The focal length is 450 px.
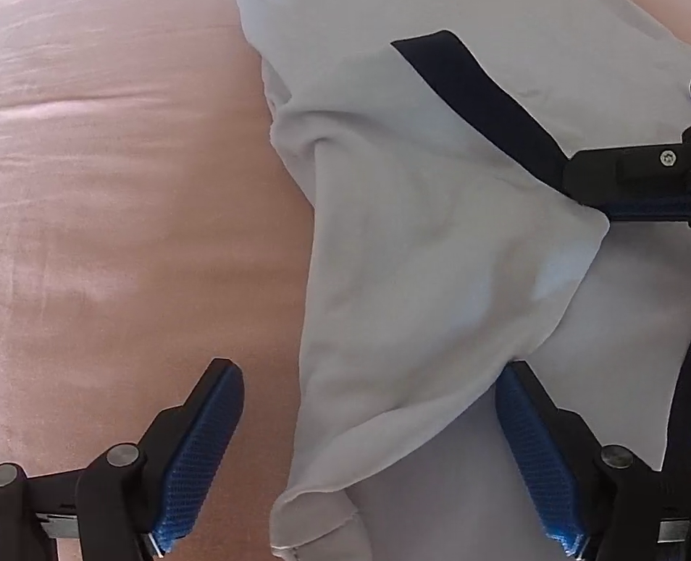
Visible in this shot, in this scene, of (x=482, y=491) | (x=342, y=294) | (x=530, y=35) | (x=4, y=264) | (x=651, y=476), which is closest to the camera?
(x=651, y=476)

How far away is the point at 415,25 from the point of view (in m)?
0.23

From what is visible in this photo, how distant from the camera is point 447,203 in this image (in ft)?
0.45

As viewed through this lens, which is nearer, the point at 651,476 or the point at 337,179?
the point at 651,476

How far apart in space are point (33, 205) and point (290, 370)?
0.498ft

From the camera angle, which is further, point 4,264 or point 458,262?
point 4,264

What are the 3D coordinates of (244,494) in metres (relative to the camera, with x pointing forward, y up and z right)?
(0.114, -0.061, -0.029)

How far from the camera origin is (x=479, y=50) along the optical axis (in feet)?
0.71

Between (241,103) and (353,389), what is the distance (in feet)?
0.54

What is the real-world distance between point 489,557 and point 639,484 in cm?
4.9

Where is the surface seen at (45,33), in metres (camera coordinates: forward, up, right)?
(0.287, 0.213, -0.275)

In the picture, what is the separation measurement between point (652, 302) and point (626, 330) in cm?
1.9

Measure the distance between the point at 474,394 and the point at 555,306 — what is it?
3.9cm

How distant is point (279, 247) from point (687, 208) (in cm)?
14.2

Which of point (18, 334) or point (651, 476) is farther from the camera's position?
point (18, 334)

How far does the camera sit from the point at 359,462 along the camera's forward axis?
3.78 inches

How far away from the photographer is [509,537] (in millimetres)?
95

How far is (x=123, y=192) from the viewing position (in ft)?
0.58

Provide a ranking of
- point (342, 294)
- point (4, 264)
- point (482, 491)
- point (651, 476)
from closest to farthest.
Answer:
point (651, 476) < point (482, 491) < point (342, 294) < point (4, 264)

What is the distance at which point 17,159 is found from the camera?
193 mm

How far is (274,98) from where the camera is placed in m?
0.19

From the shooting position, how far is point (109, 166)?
0.613ft

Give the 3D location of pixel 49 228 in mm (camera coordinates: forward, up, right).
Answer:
(166, 21, -132)
